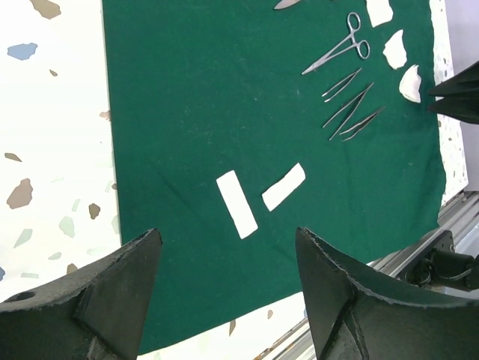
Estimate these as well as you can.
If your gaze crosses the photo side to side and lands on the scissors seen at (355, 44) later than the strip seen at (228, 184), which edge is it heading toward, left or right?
right
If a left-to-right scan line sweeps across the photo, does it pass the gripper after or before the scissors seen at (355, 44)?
before
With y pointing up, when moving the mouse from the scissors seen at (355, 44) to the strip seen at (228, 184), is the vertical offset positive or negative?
negative
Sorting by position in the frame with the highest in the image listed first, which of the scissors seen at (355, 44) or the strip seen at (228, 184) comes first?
the scissors
